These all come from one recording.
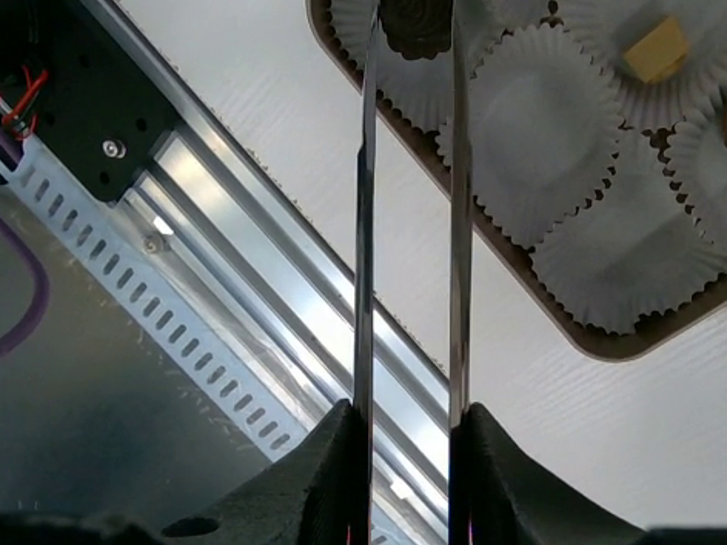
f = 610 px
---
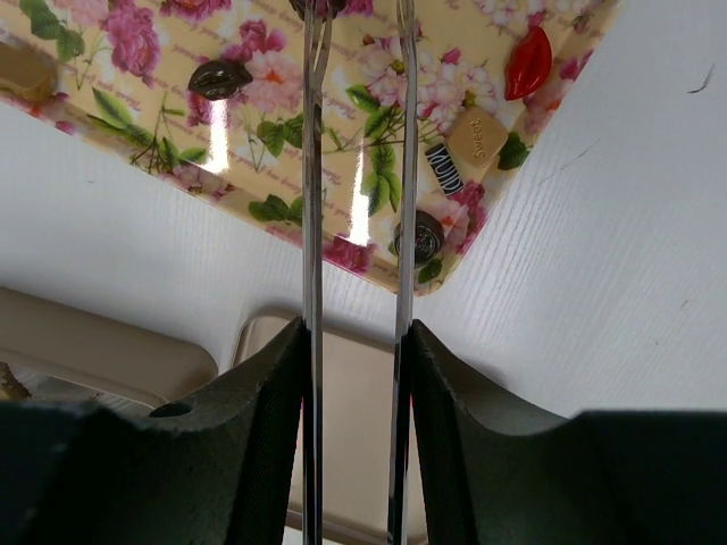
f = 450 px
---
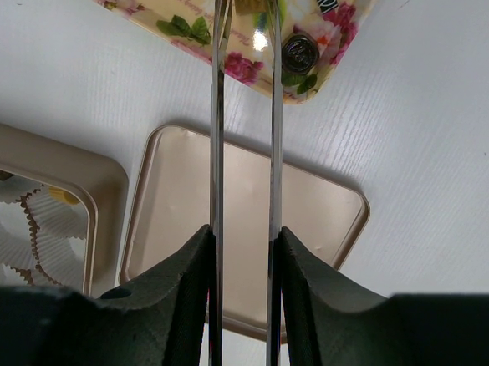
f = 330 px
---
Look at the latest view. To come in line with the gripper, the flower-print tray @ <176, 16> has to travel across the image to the right.
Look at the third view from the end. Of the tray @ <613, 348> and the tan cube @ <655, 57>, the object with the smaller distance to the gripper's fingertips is the tray.
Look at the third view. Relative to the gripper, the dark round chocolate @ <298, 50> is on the right.
